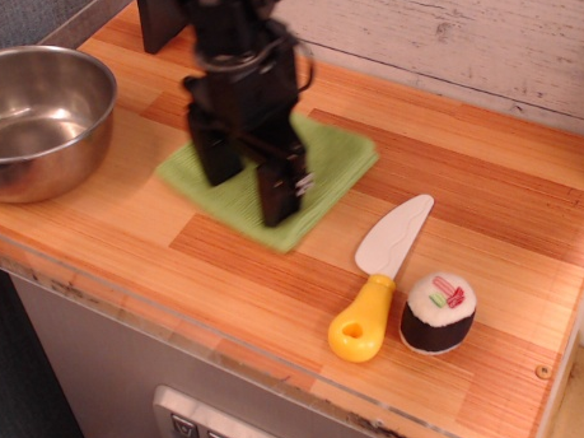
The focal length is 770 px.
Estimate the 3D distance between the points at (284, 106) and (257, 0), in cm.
7.8
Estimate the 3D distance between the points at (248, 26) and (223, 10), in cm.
1.8
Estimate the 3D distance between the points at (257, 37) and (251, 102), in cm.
3.5
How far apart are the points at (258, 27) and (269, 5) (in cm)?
1.3
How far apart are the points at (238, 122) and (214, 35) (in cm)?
5.3
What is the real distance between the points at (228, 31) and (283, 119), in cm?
6.5
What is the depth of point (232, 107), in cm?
41.7
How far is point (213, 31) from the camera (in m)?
0.390
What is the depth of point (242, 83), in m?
0.408
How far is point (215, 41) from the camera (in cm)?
39.4
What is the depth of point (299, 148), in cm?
41.3
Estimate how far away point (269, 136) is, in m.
0.422
